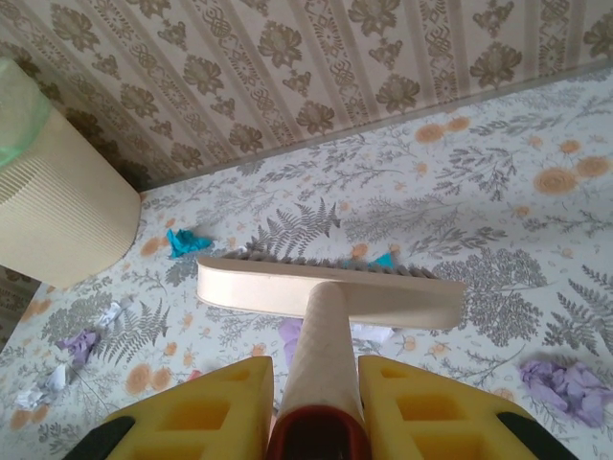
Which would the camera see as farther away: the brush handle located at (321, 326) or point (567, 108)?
point (567, 108)

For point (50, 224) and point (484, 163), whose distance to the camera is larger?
point (50, 224)

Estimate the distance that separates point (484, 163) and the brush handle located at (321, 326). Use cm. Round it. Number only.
43

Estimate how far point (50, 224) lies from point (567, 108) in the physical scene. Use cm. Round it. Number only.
75

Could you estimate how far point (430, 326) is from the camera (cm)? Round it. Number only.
20

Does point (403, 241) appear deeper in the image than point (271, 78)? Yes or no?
no

